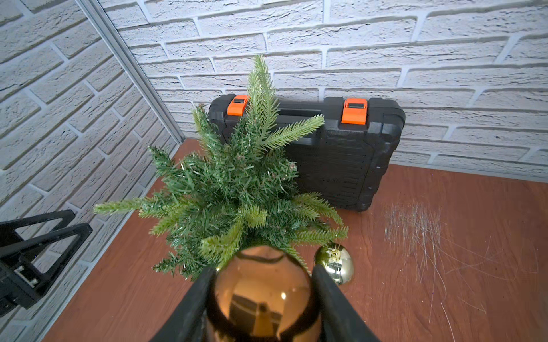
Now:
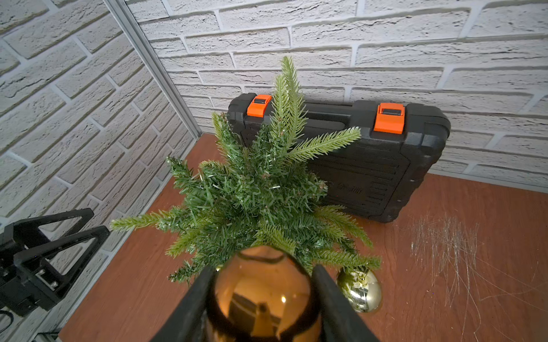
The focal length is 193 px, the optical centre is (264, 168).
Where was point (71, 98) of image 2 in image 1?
[47, 103]
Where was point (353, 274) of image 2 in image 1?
[328, 251]
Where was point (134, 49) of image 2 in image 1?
[114, 55]
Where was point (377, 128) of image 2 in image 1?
[344, 120]
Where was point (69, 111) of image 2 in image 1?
[44, 117]
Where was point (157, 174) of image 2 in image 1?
[140, 180]
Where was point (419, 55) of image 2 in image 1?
[380, 57]
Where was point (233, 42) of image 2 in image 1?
[212, 48]
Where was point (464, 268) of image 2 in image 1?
[430, 247]
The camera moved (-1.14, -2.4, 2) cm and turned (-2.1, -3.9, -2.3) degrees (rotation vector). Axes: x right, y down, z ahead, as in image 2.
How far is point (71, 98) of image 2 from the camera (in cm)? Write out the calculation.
Match in image 1: (47, 103)
Lens distortion: small
Without the rotation = (47, 103) rotated by (2.1, 3.9, 2.3) degrees = (75, 92)
Shift in y = 92 - 98 = -6 px, too small to triangulate
Depth ≈ 49.7 cm
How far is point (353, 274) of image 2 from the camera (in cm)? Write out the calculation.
Match in image 1: (328, 251)
Lens distortion: small, but non-square pixels can throw off triangulation
Depth ≈ 24.8 cm
